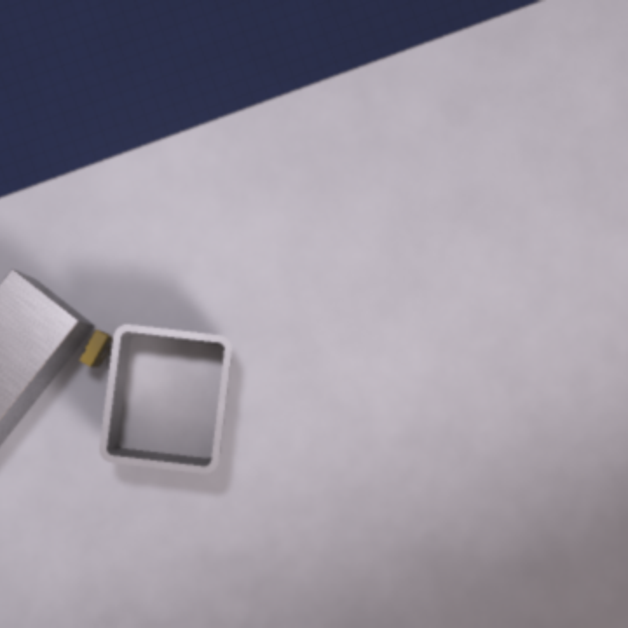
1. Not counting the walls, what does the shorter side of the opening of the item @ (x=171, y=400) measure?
9.2 centimeters.
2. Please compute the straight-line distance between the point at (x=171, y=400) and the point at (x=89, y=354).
9.4 centimeters.
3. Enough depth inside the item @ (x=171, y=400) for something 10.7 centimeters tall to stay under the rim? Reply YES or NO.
NO.
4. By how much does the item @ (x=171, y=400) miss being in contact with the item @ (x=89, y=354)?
0.9 centimeters.
